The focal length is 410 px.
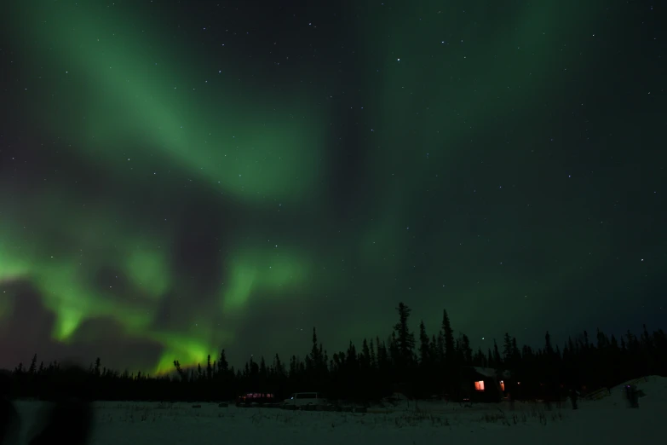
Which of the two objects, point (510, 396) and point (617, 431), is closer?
point (617, 431)

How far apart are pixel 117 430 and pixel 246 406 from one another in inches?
1239

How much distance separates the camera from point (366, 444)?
44.6ft

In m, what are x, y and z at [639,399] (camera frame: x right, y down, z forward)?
(26.01, 15.03, 34.59)

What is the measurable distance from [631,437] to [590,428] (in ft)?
7.99

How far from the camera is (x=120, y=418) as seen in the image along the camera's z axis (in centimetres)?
2167

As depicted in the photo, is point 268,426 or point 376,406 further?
point 376,406

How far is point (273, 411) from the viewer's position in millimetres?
32219

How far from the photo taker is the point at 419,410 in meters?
30.9

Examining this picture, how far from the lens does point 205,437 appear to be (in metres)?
14.4

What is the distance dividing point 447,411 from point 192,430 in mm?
21999

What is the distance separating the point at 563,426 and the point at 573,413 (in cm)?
746

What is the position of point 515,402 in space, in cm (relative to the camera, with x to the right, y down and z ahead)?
(1941, 1918, 4331)

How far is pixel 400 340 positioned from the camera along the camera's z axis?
78438 mm

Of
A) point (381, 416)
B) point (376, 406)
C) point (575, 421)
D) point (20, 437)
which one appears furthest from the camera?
point (376, 406)

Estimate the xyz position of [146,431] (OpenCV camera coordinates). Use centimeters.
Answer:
(-722, 806, 1567)

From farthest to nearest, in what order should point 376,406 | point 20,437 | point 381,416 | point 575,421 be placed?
point 376,406, point 381,416, point 575,421, point 20,437

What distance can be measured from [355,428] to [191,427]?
7.00 meters

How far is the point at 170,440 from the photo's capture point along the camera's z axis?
13797mm

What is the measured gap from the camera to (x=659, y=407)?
73.7ft

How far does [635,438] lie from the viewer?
1245 cm

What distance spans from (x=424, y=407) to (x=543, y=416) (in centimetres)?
1994
